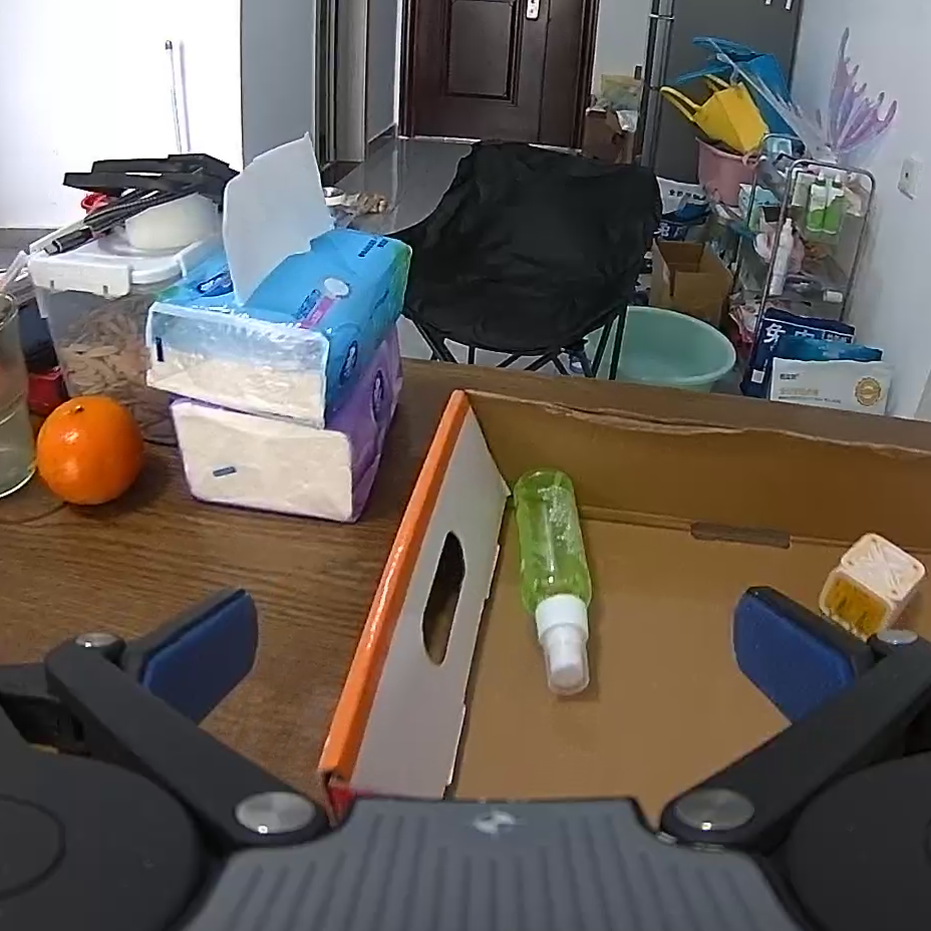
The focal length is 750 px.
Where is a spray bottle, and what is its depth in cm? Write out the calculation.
Pixel: (554, 557)
Edges: (520, 586), (590, 579)
Size in pixels = sqrt((590 - 520)^2 + (586 - 579)^2) = 70 px
Actual size: about 3.2 cm
Distance = focal length * actual size / size in pixels = 750 * 3.2 / 70 = 34.3 cm
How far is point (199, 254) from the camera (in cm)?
39.2
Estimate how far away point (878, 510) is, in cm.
38.2
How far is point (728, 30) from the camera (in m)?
2.505
